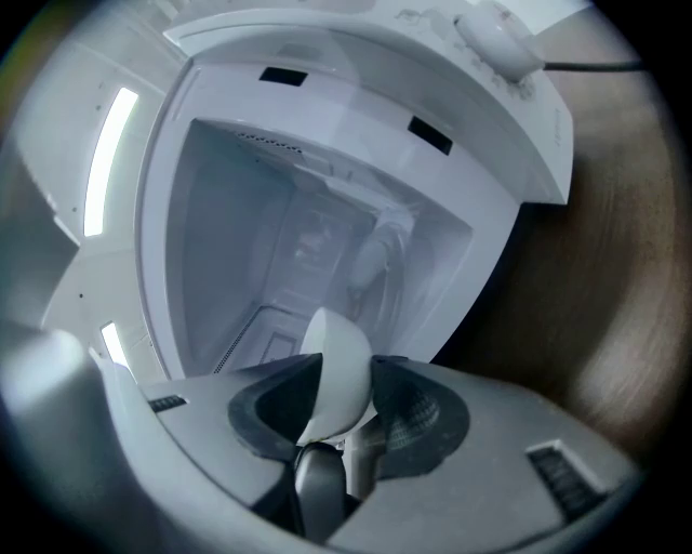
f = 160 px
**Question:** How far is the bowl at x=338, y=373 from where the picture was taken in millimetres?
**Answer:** 95 millimetres

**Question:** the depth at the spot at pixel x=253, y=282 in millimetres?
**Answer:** 285 millimetres

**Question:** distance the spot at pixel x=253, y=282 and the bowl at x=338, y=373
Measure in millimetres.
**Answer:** 261 millimetres

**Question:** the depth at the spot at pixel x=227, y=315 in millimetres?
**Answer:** 204 millimetres

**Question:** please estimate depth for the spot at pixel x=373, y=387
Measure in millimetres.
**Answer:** 99 millimetres

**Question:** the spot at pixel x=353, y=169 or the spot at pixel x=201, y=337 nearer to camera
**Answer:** The spot at pixel x=353, y=169

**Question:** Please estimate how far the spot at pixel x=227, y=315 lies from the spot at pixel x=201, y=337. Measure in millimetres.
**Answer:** 65 millimetres

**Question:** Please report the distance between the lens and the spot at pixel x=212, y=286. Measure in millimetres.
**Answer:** 145 millimetres

